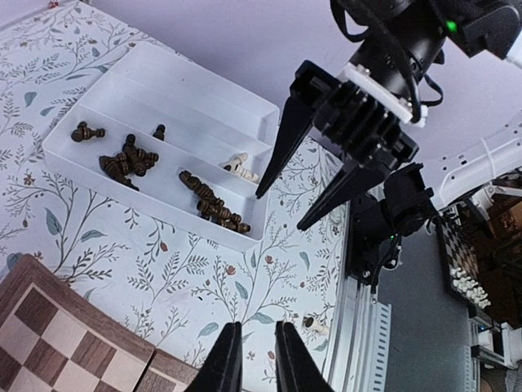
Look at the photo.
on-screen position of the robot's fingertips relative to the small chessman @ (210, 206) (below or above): below
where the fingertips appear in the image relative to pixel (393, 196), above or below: below
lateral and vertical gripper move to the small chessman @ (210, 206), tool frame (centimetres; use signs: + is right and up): (-5.6, -6.3)
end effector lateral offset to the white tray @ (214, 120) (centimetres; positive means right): -6.3
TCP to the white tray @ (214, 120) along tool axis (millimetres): 320
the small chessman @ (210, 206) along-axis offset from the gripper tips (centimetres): 21.5
